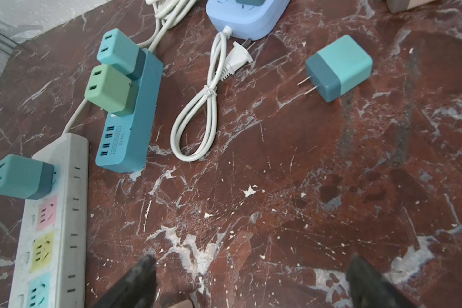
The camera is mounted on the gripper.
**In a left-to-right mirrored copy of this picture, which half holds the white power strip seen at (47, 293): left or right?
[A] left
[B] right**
B

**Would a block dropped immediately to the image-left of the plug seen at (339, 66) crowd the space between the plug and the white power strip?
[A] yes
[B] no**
A

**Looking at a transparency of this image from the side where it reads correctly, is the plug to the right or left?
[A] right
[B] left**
A

